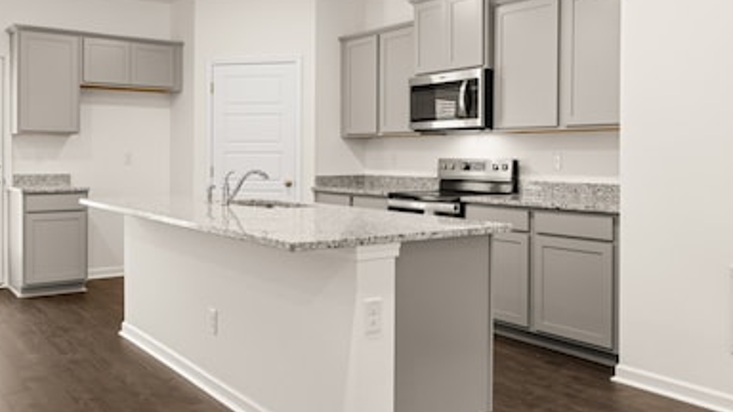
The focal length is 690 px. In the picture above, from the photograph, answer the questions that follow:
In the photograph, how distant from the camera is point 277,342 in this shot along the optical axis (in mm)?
2947

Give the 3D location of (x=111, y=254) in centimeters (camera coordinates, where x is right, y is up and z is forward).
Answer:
(-248, -47, 657)

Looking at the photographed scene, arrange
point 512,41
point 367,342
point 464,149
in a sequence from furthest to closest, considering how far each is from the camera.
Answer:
1. point 464,149
2. point 512,41
3. point 367,342

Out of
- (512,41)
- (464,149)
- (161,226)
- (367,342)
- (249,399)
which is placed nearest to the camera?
(367,342)

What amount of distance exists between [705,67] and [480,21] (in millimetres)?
1842

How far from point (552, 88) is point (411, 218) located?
74.5 inches

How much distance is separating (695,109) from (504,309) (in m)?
1.81

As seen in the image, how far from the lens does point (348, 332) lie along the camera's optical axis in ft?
8.39

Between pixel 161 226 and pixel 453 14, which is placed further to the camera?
pixel 453 14

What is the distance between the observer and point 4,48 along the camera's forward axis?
5.79 meters

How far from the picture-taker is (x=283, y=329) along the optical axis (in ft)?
9.54

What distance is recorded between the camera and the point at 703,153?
338 cm

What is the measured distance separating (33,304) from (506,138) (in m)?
3.92

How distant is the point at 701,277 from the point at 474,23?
237 centimetres

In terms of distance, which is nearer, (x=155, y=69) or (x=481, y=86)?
(x=481, y=86)

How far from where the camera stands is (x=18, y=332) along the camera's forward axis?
446 centimetres

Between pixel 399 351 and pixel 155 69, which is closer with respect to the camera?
pixel 399 351

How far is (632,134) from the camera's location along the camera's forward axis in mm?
3663

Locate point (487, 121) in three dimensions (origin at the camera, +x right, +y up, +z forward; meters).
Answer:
(0.85, 0.61, 4.91)

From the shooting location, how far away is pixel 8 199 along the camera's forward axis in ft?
19.3

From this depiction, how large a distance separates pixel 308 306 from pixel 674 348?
1.95 m

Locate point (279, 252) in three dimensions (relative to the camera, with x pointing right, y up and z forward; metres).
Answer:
(-0.37, -0.20, 2.93)

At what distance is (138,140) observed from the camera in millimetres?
6617
